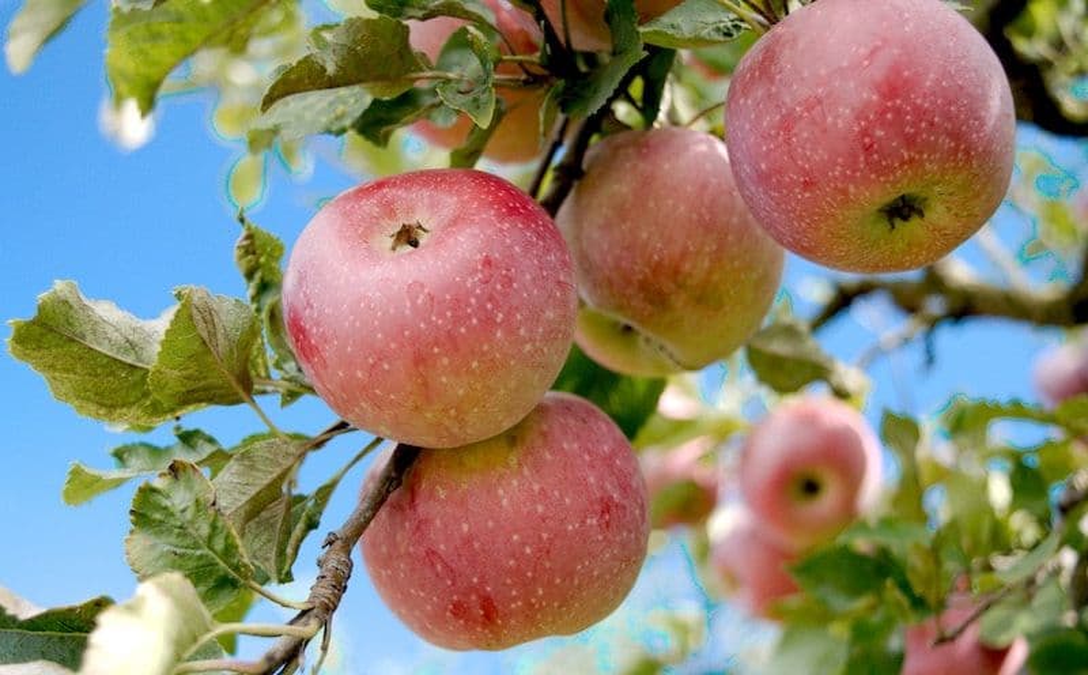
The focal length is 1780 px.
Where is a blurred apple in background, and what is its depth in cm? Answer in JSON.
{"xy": [809, 470], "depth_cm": 82.0}
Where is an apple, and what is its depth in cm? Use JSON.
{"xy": [430, 305], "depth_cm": 44.0}
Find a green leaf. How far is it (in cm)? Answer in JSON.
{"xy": [267, 294], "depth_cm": 50.4}
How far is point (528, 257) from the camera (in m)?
0.451
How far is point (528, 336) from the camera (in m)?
0.447
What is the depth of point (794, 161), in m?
0.449
